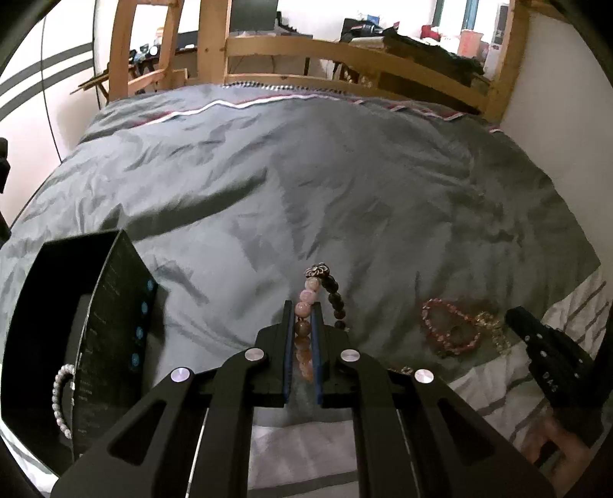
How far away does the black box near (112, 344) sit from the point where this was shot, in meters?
0.100
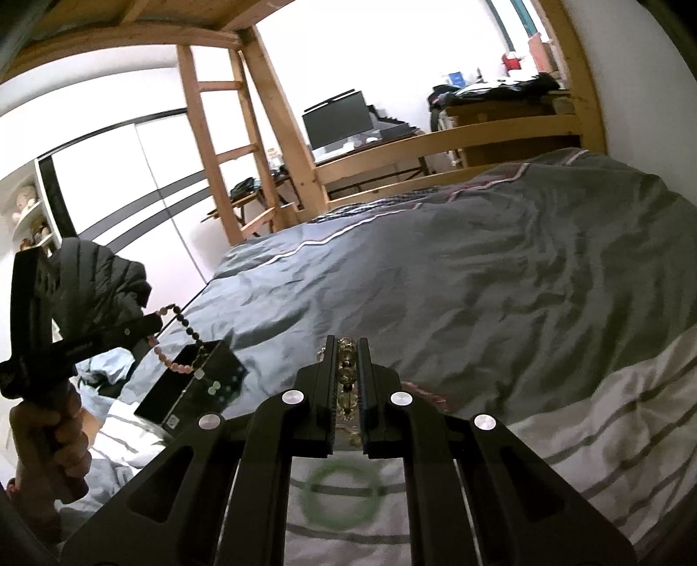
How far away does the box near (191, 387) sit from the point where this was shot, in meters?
0.295
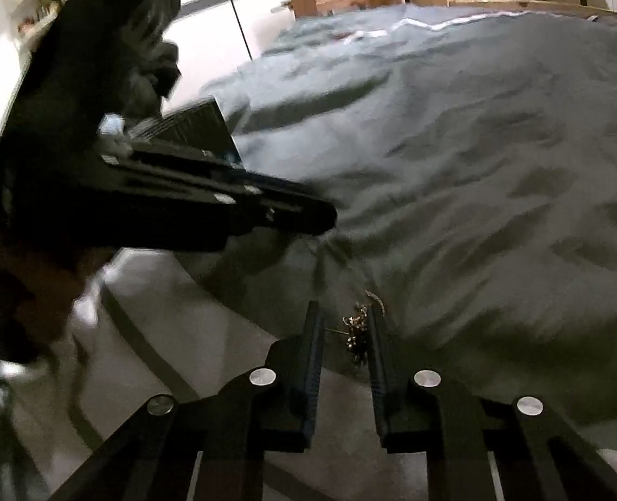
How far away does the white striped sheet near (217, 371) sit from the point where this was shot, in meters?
0.143
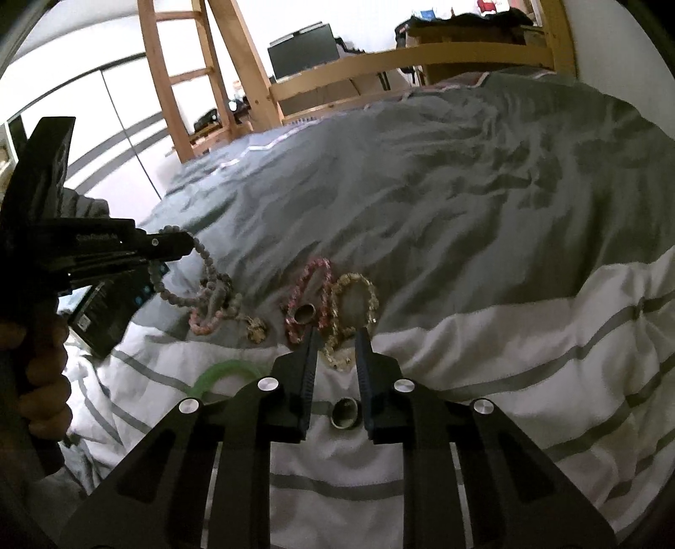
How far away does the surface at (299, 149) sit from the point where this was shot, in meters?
0.439
